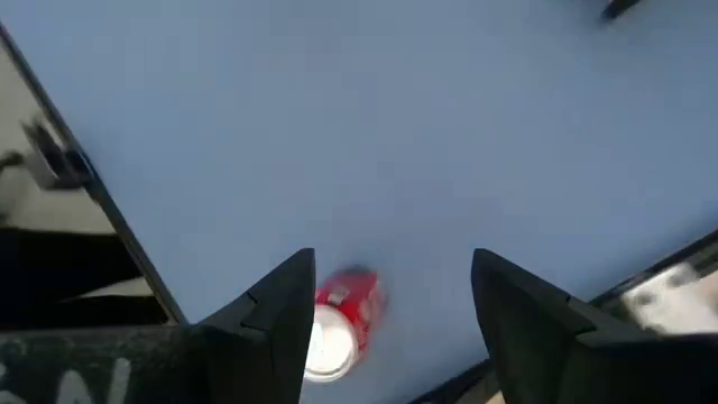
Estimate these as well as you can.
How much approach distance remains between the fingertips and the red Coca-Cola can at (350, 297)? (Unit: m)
That'd be 0.129 m.
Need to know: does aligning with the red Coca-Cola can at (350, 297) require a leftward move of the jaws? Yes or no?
yes
